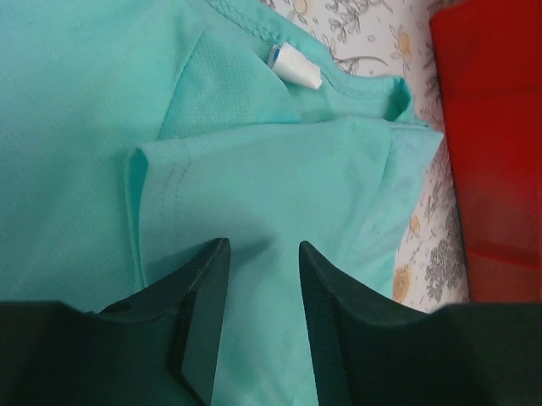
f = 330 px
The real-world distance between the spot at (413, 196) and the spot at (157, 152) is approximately 7 in.
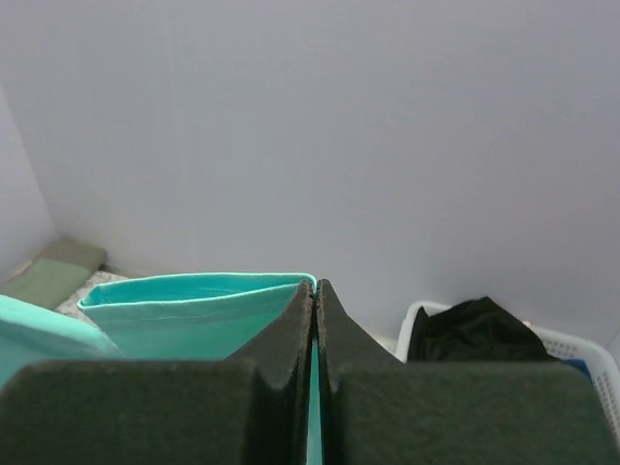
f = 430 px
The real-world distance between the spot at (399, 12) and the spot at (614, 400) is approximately 26 in.
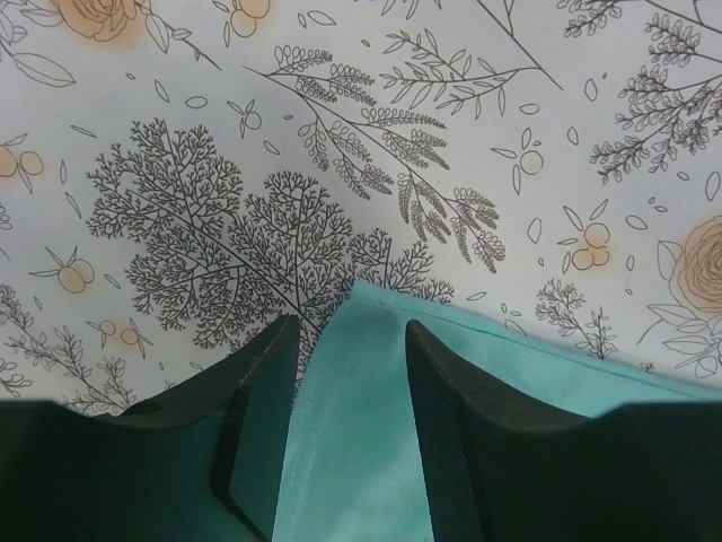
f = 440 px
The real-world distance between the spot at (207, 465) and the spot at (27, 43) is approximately 6 in.
